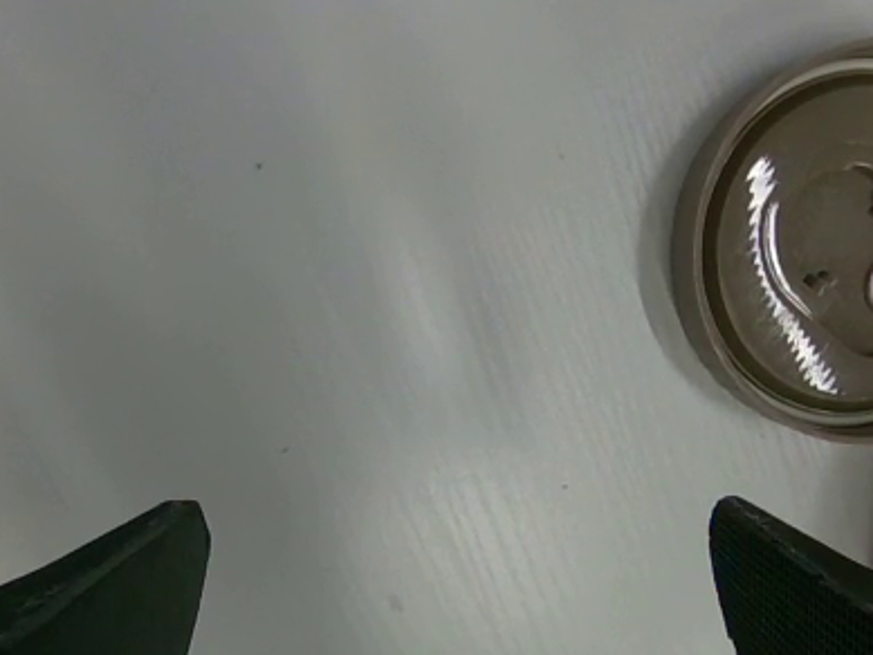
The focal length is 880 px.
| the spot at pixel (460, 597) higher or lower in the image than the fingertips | lower |
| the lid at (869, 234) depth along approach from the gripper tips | 12.9 centimetres |
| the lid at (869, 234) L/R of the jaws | right |
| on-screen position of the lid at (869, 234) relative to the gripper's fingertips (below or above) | above |
